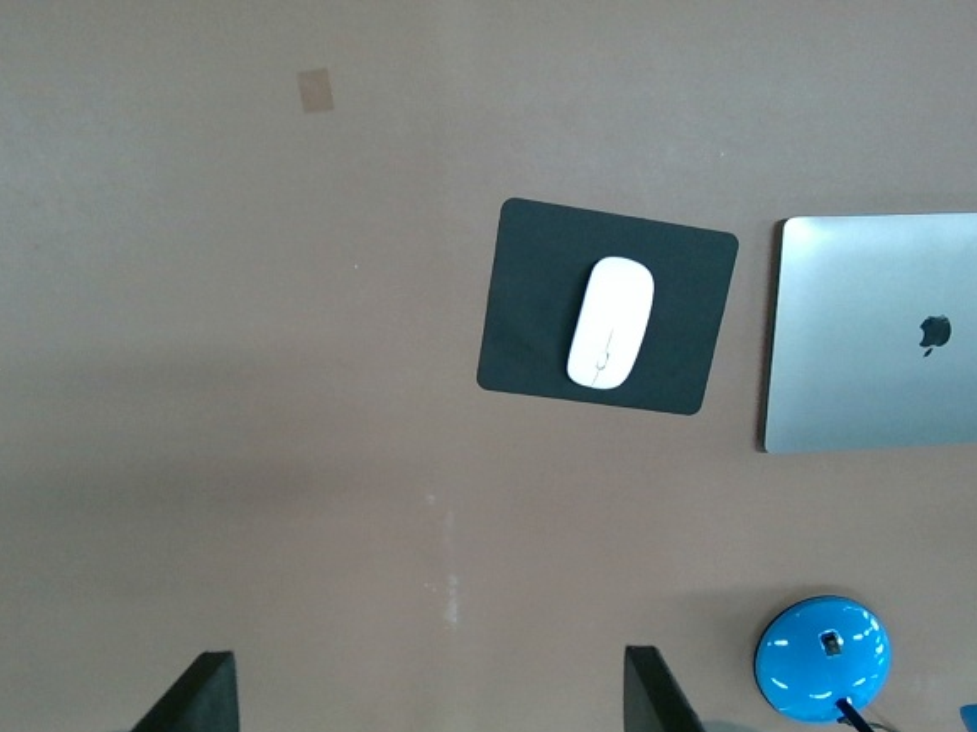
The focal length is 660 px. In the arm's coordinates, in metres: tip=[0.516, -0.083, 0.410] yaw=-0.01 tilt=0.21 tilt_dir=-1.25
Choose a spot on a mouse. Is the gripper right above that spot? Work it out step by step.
Mouse: pixel (617, 300)
Where the gripper would land: (429, 351)
Gap right in the image ~ 0.159 m
Gap up in the image ~ 0.041 m
Image right, in the arm's axes = (cos(yaw), sin(yaw)) = (cos(-0.01), sin(-0.01)) = (1.000, -0.010)
Image up, in the arm's axes = (-sin(yaw), cos(yaw)) = (0.010, 1.000)
Move = gap right * image right + gap up * image up = 0.159 * (1.000, -0.010) + 0.041 * (0.010, 1.000) = (0.159, 0.039) m
New position = tip + move = (0.516, -0.083) + (0.159, 0.039) = (0.675, -0.044) m
Distance to move = sqrt(0.159**2 + 0.039**2) = 0.164 m
Lined up (within 0.02 m)? 0.164 >= 0.02, so no
